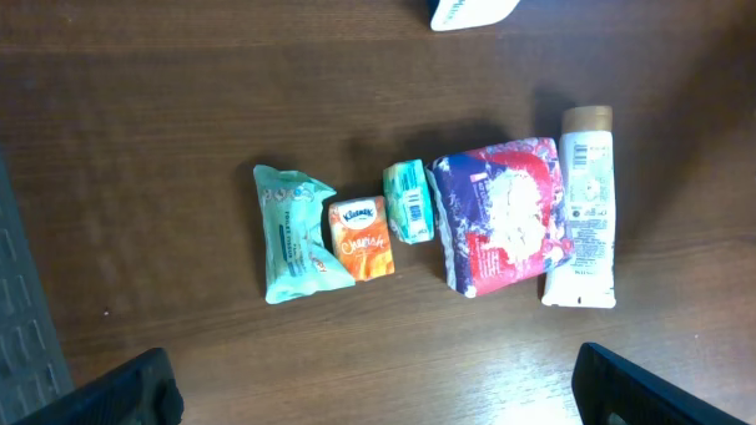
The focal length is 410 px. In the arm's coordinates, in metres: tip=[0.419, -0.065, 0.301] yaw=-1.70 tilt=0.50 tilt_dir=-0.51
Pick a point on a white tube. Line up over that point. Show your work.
White tube: pixel (579, 286)
Spot straight below the gripper: (315, 264)
Offset right in the image ≈ 0.282 m
Offset up in the image ≈ -0.028 m
Image right, in the arm's axes = (cos(yaw), sin(yaw)) = (cos(-1.70), sin(-1.70)) = (-0.129, -0.992)
Image up, in the arm's axes = (-sin(yaw), cos(yaw)) = (0.992, -0.129)
Move = offset right × image right + offset up × image up = 0.282 × (-0.129, -0.992) + (-0.028) × (0.992, -0.129) = (-0.064, -0.276) m
Goal = tip + move = (0.419, -0.065) + (-0.064, -0.276) = (0.355, -0.341) m
Length of the move = √((-0.064)² + (-0.276)²) = 0.283 m
Lined up before the move (within 0.02 m)? 0.283 ≥ 0.02, so no
